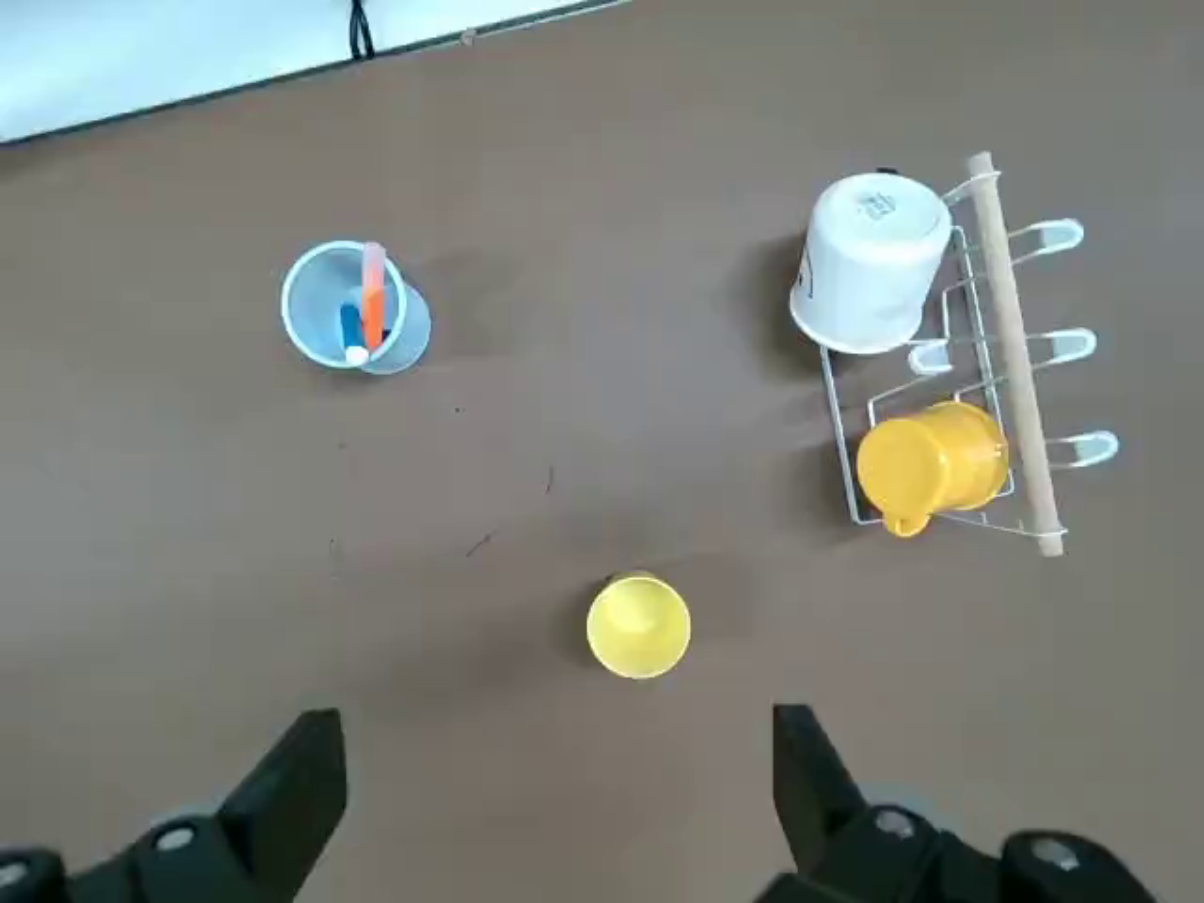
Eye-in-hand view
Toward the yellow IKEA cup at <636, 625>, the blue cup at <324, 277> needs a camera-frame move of 0.23 metres right, 0.27 metres down and 0.04 metres forward.
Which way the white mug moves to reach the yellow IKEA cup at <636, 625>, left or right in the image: left.
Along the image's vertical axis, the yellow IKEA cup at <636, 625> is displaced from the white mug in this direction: down.
